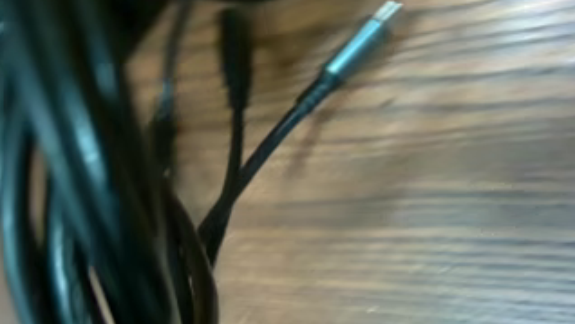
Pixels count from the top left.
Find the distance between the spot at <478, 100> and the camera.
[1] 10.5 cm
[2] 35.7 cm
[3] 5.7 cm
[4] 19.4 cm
[4] 19.4 cm
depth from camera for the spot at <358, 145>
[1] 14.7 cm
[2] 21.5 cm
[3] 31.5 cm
[2] 21.5 cm
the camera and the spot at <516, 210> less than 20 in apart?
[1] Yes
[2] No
[1] Yes
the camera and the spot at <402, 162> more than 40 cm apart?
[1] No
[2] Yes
[1] No
